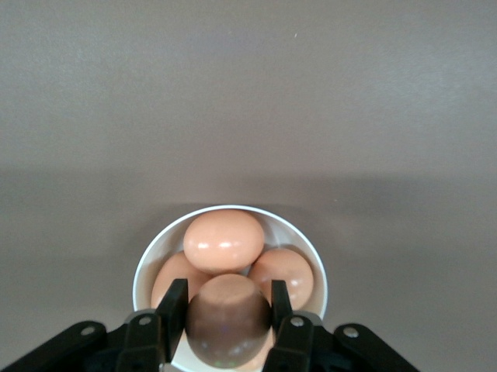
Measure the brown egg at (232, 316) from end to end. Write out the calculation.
Physical size ≈ 4.2 cm
Edges: (195, 354), (260, 289)
Size in pixels = √((260 − 195)² + (354 − 289)²) = 92 px
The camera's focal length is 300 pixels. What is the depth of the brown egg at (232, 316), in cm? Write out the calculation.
Distance from the camera = focal length × physical size ÷ size in pixels = 300 × 4.2 ÷ 92 = 13.7 cm
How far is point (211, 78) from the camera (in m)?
0.20
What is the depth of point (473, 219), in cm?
23.1
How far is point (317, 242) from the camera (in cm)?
22.7
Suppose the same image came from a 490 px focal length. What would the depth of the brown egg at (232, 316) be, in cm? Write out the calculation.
Distance from the camera = focal length × physical size ÷ size in pixels = 490 × 4.2 ÷ 92 = 22.4 cm
